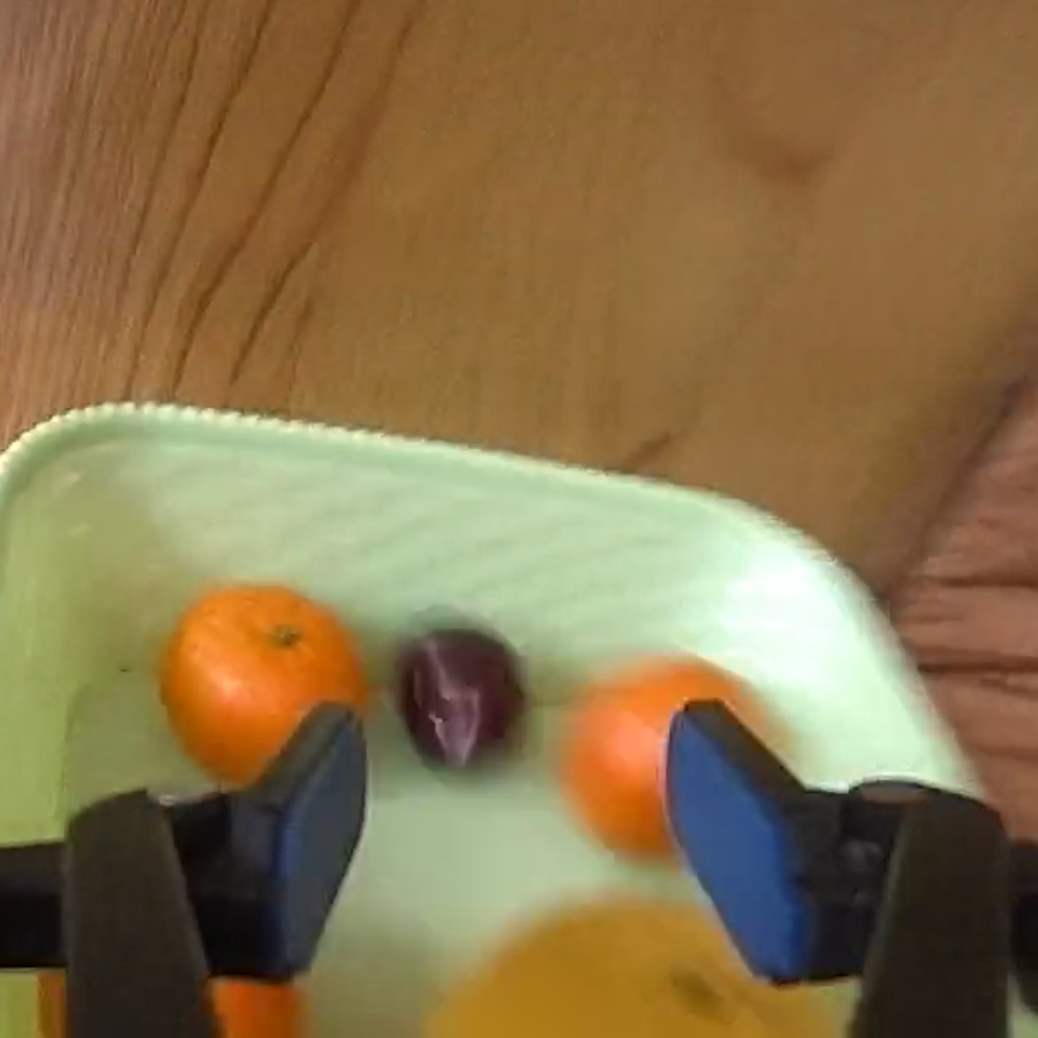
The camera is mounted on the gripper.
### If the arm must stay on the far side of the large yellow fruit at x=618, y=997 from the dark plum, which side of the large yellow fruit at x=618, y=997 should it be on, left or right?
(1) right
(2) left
(1)

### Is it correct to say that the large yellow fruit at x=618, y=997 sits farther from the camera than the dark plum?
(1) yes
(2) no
(2)

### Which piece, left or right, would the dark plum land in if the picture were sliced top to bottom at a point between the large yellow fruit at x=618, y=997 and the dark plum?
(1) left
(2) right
(1)

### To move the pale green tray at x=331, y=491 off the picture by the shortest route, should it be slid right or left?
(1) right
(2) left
(2)

